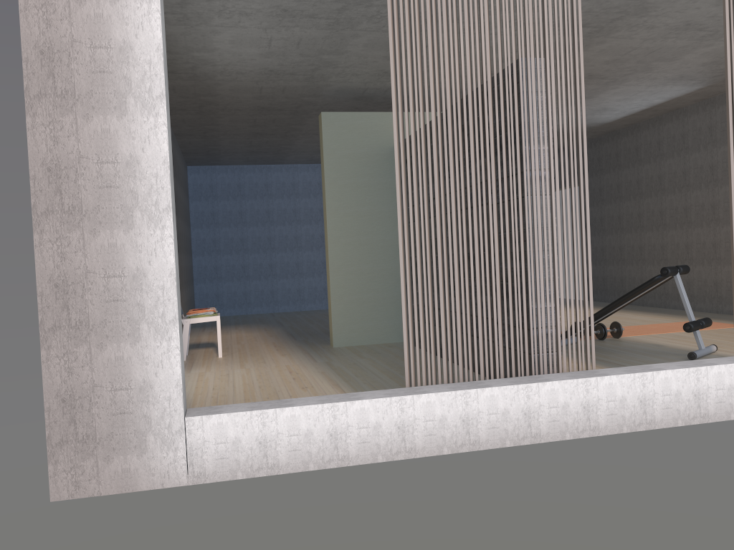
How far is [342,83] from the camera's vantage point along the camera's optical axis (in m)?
6.60

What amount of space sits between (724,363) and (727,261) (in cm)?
520

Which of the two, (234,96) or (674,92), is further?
(674,92)

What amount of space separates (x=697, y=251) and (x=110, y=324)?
7956 millimetres

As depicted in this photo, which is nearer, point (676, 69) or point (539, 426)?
point (539, 426)

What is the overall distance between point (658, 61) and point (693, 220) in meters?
2.97

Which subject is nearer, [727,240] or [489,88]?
[489,88]

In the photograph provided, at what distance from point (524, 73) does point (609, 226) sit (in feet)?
25.1

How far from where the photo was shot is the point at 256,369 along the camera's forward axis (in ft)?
18.5

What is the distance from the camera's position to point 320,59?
5787 millimetres

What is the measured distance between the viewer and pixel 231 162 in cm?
1133

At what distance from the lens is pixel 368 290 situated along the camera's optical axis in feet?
22.6

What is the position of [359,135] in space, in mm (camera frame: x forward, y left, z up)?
(6837, 81, 1500)

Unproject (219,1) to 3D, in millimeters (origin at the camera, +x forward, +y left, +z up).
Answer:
(4393, 1018, 1895)

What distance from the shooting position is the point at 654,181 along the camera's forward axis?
927cm

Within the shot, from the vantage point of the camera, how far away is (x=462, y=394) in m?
3.16

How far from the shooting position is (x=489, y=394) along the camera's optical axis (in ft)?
10.5

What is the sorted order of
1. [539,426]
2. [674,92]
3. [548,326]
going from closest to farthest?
[539,426], [548,326], [674,92]

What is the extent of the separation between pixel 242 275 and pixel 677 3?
859 centimetres

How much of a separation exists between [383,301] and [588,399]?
148 inches

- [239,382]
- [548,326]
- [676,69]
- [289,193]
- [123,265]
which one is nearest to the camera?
[123,265]

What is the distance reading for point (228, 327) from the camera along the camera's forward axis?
9.52 m

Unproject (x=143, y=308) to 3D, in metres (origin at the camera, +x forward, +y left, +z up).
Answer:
(2.82, 0.99, -0.15)
